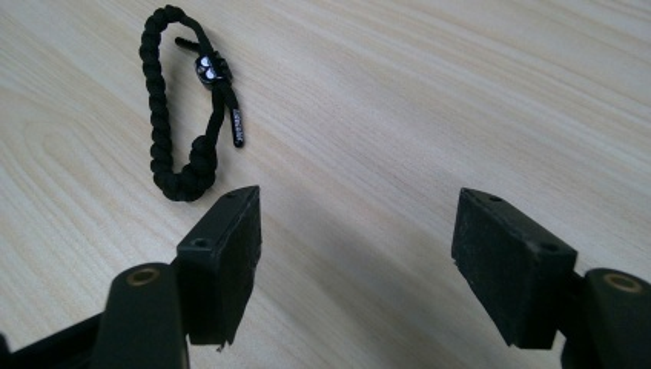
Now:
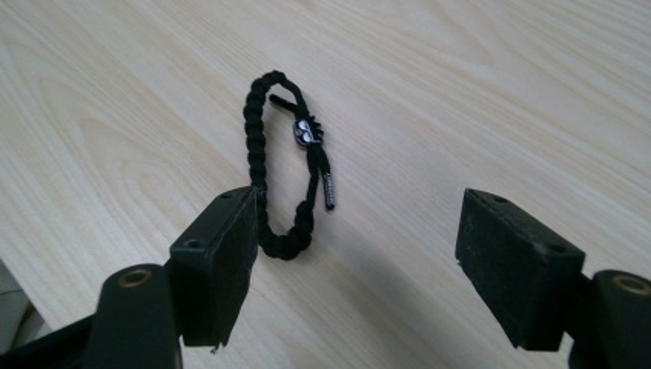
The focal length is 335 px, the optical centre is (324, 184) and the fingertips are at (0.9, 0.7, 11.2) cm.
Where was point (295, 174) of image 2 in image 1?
[196, 110]
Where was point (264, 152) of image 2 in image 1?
[165, 94]
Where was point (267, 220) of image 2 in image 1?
[172, 164]
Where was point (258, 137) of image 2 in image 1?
[155, 78]
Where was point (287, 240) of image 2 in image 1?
[181, 178]
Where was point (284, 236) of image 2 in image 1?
[178, 174]
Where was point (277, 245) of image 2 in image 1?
[171, 185]
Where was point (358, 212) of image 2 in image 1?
[271, 149]
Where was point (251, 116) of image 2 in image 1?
[145, 55]
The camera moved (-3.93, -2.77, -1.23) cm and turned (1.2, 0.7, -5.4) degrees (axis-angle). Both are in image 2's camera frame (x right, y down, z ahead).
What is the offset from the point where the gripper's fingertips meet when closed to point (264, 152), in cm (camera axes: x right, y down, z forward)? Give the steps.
In image 1: (165, 94)
Lens distortion: small
Without the rotation = (165, 94) rotated by (-1.2, -0.7, 5.4) degrees = (170, 86)
Parallax in x = 170 - 264 = -94 px
Pixels from centre = 170 - 324 = -154 px
Depth = (focal length × move right - pixels from centre × move ahead) / parallax = (335 × (-3.93) - (-154) × (-1.23)) / (-94) = (-1316.55 - 189.42) / (-94) = -1505.97 / (-94) = 16.0 cm
Right of the camera = (x - centre x) × depth / focal length = (264 - 324) × 16.0 / 335 = -2.9 cm
Down from the camera = (y - centre y) × depth / focal length = (152 - 184) × 16.0 / 335 = -1.5 cm
From the fingertips = (right, down, depth) - fingertips = (-2.9, -1.5, 16.0) - (0.9, 0.7, 11.2) = (-3.8, -2.2, 4.8) cm
If I closed now, would that point be between the fingertips? no
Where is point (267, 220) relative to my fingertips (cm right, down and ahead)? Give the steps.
In image 1: (172, 164)
Lens distortion: small
Without the rotation = (172, 164) rotated by (-1.2, -0.7, 5.4) degrees = (170, 156)
Parallax in x = 170 - 267 = -97 px
Pixels from centre = 170 - 324 = -154 px
Depth = (focal length × move right - pixels from centre × move ahead) / parallax = (335 × (-3.93) - (-154) × (-1.23)) / (-97) = (-1316.55 - 189.42) / (-97) = -1505.97 / (-97) = 15.5 cm
Right of the camera = (x - centre x) × depth / focal length = (267 - 324) × 15.5 / 335 = -2.6 cm
Down from the camera = (y - centre y) × depth / focal length = (220 - 184) × 15.5 / 335 = 1.7 cm
From the fingertips = (right, down, depth) - fingertips = (-2.6, 1.7, 15.5) - (0.9, 0.7, 11.2) = (-3.5, 1.0, 4.3) cm
If I closed now, would that point be between the fingertips? no
